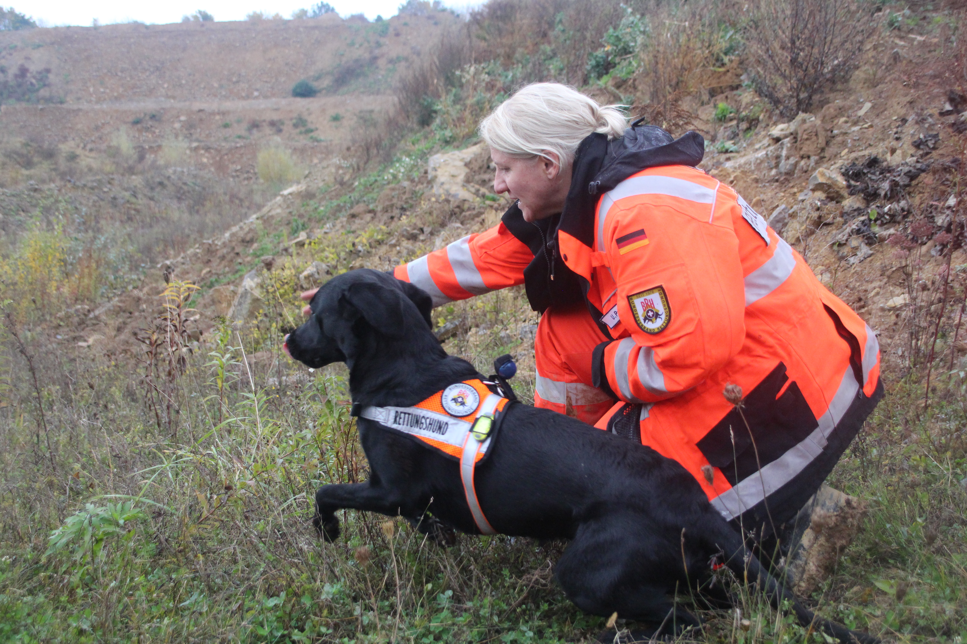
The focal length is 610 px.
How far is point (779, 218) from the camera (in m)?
4.711
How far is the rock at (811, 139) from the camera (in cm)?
503.1
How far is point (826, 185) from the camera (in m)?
4.531
